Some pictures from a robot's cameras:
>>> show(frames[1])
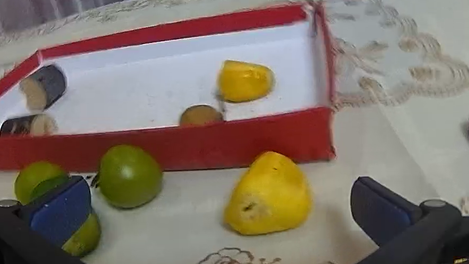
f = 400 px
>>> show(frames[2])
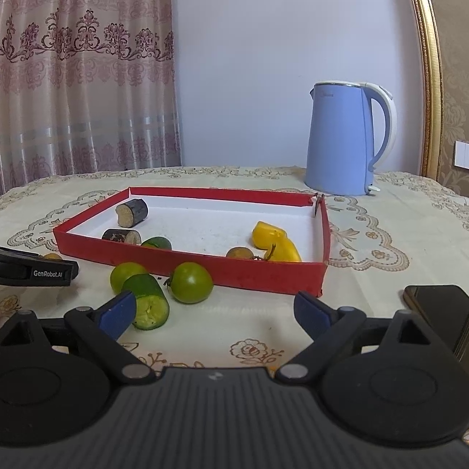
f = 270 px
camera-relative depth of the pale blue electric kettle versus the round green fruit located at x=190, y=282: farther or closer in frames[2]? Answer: farther
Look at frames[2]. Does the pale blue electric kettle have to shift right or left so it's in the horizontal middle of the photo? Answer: left
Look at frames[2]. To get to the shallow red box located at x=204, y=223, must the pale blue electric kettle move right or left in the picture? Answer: left
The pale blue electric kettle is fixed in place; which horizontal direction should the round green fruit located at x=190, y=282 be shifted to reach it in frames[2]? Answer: right
